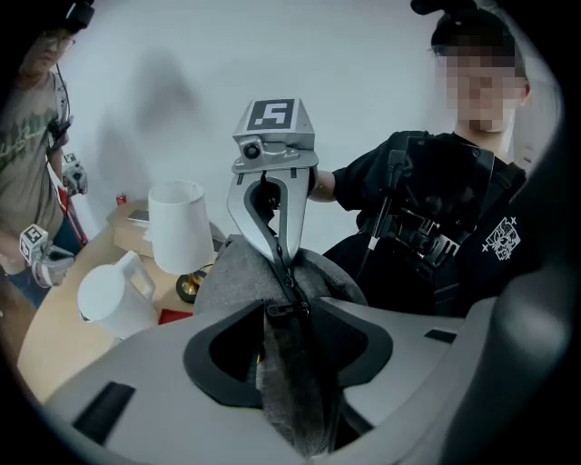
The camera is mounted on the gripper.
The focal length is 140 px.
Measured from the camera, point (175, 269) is 25.9 cm away.
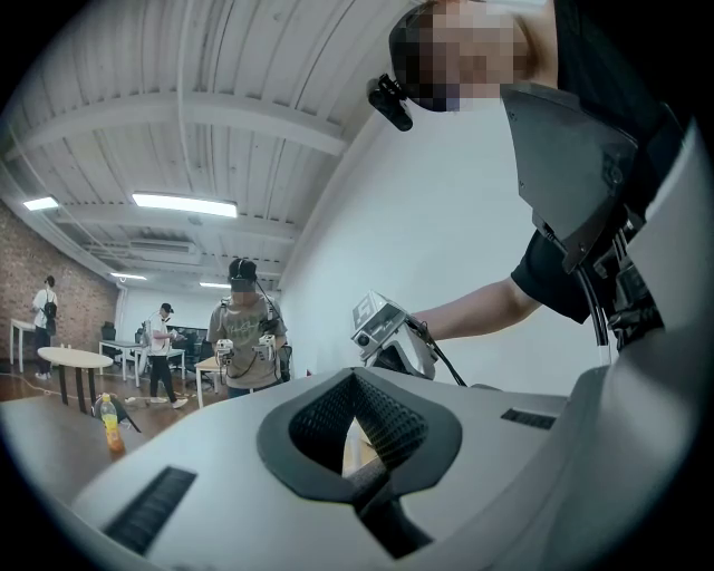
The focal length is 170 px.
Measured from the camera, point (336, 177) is 154.1 cm away.
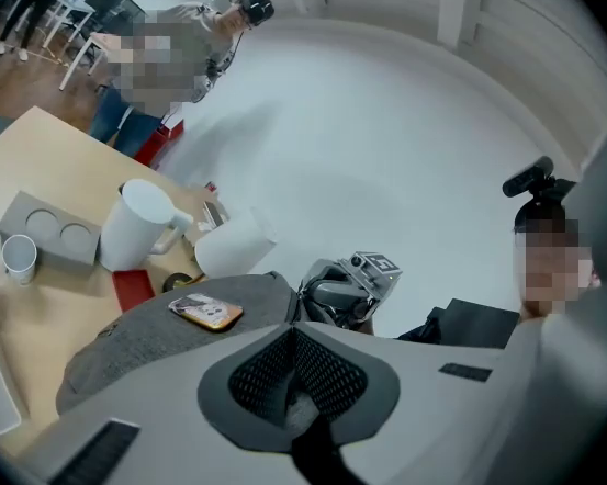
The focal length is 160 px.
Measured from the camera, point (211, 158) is 102.5 cm away.
